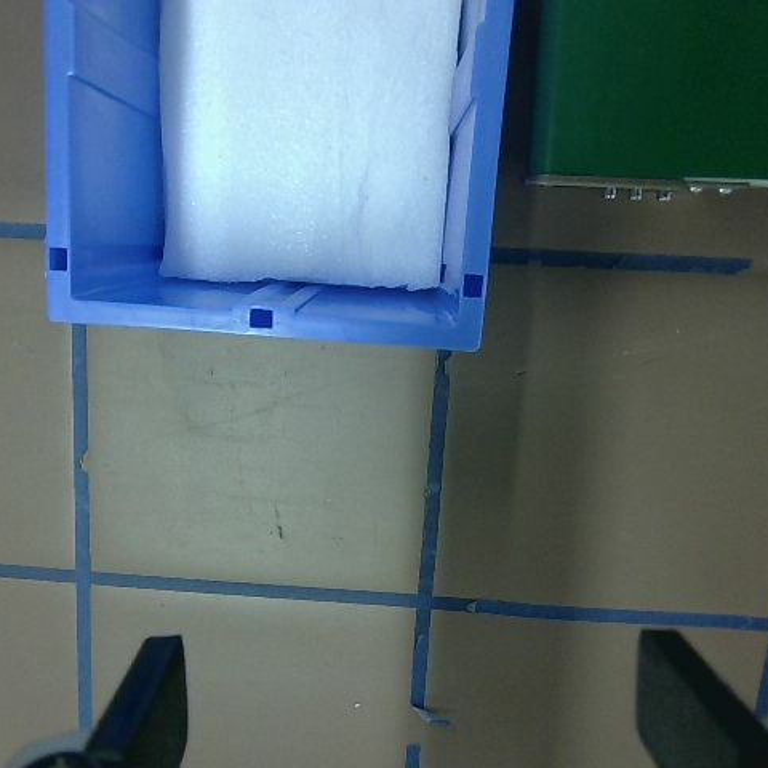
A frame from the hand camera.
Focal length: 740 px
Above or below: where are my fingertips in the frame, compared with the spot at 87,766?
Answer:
Above.
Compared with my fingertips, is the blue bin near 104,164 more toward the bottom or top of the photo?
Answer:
Top.
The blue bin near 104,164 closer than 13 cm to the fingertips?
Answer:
No.
